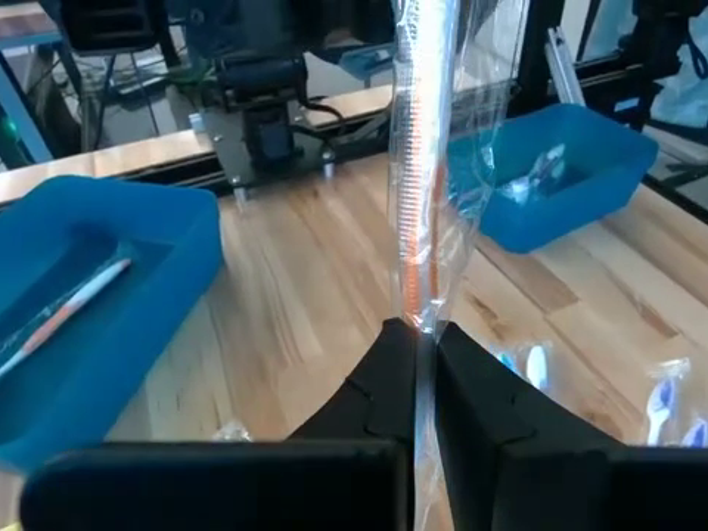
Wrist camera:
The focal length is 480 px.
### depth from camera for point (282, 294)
437 mm.

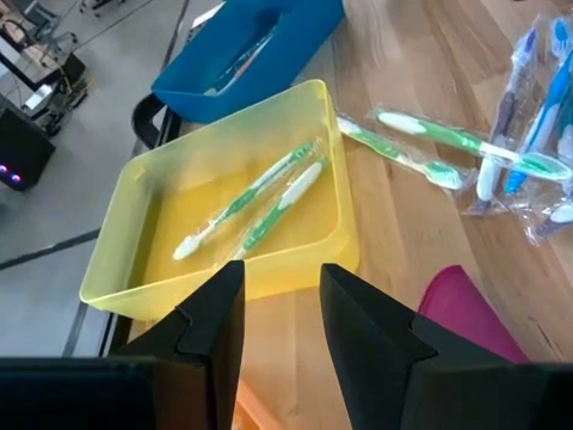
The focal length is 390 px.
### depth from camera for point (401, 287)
282 mm.

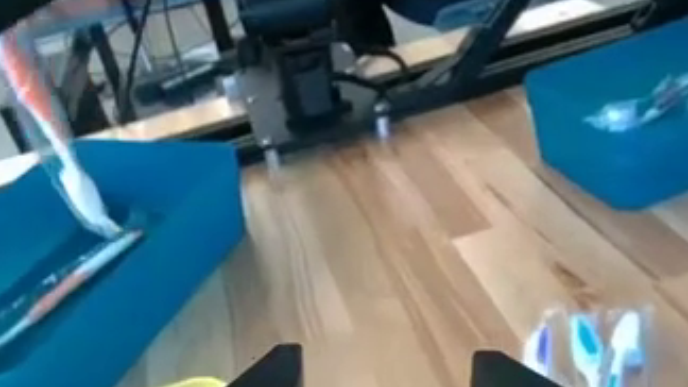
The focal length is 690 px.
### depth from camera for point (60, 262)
556 mm.

